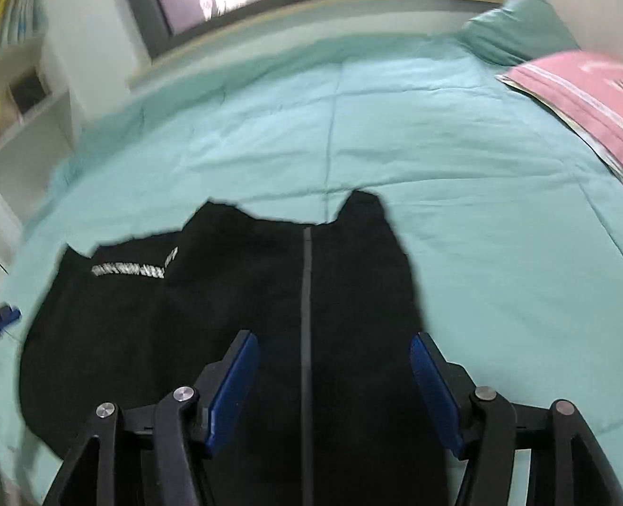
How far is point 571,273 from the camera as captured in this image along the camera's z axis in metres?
0.20

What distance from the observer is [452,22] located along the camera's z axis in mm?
601

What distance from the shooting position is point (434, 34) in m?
0.62

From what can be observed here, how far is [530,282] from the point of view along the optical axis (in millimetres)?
208

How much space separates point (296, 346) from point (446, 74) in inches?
26.30

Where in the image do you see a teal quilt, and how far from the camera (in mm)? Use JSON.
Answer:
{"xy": [431, 135], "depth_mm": 388}

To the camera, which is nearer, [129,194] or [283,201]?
[283,201]

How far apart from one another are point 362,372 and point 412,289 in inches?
3.32

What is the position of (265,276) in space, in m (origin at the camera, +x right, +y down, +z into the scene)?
(-0.038, 0.019, 0.234)

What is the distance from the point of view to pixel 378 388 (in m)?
0.17

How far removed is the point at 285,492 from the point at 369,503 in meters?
0.05

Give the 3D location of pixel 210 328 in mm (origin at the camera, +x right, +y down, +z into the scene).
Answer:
(-73, 54, 197)

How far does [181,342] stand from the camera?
0.621ft

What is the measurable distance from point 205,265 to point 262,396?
0.387ft

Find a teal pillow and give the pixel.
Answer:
[515,30]

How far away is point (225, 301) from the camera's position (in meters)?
0.21

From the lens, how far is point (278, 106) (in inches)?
24.23

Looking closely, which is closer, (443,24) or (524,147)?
(524,147)
